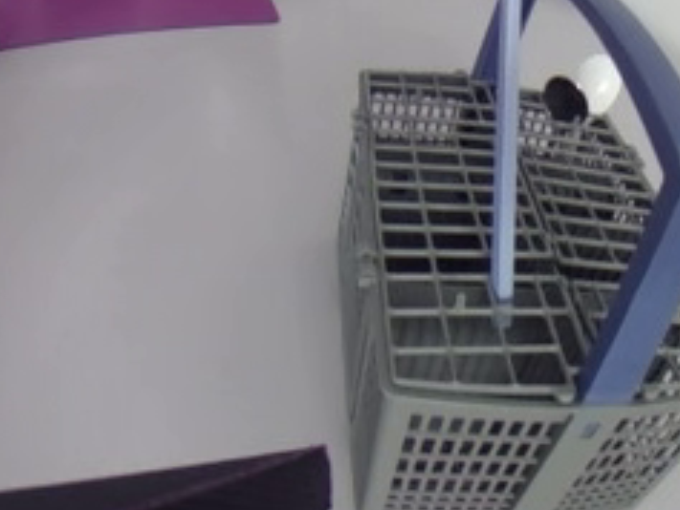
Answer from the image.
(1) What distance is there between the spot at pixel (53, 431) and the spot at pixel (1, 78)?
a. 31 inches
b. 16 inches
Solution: b
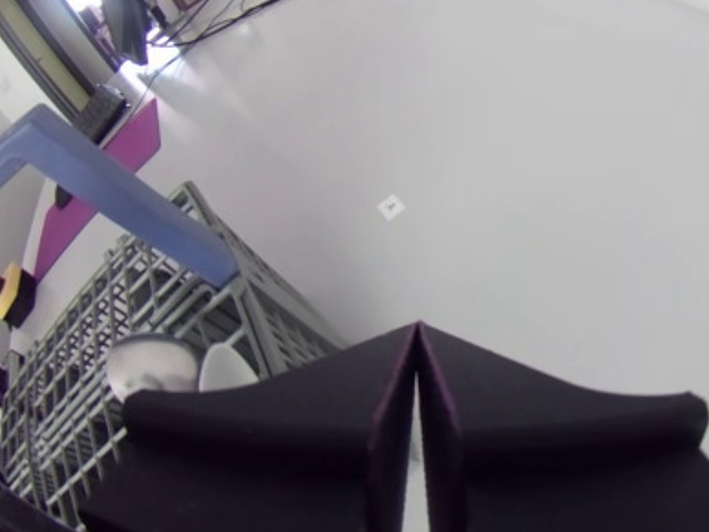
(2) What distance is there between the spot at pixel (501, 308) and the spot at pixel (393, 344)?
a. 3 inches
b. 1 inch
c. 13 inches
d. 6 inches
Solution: d
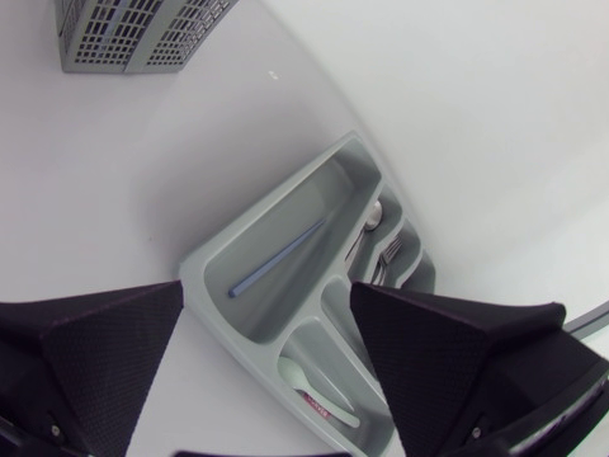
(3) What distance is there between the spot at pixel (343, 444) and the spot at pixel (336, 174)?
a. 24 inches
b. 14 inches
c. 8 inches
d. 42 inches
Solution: b
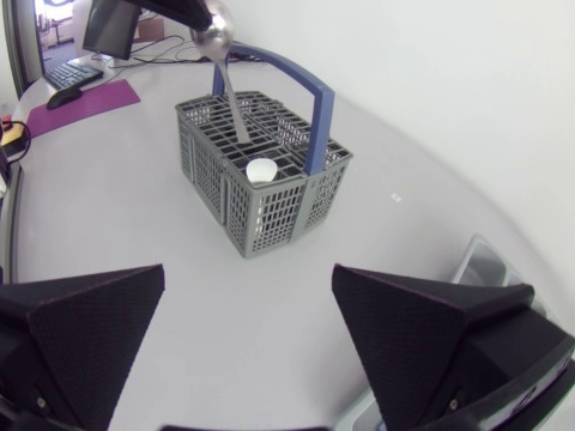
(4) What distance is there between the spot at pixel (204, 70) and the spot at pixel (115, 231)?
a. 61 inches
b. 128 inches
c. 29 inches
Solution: c
